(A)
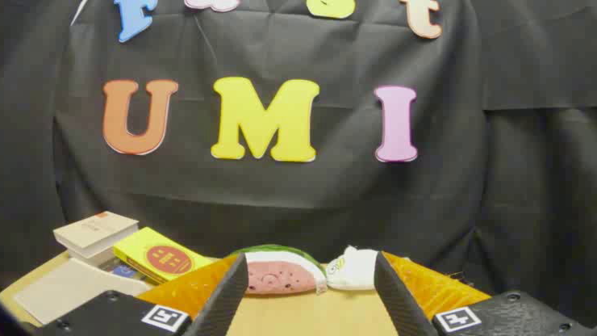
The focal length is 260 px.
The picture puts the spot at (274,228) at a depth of 90.3 cm.
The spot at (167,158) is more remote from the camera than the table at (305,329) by 38.6 cm.
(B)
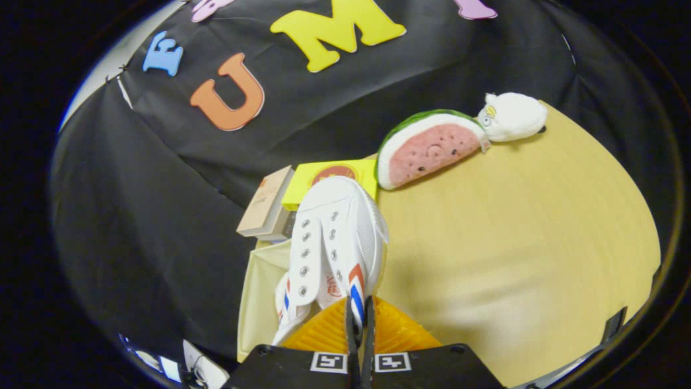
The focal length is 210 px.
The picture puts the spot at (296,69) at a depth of 59.8 cm.
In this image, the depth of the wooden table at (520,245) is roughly 26.9 cm.
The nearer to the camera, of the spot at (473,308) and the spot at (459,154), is the spot at (473,308).
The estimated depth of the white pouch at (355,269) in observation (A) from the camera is 60.9 cm.
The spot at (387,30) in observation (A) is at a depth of 86.0 cm.
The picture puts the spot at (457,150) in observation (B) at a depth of 43.6 cm.
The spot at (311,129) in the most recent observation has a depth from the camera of 76.4 cm.
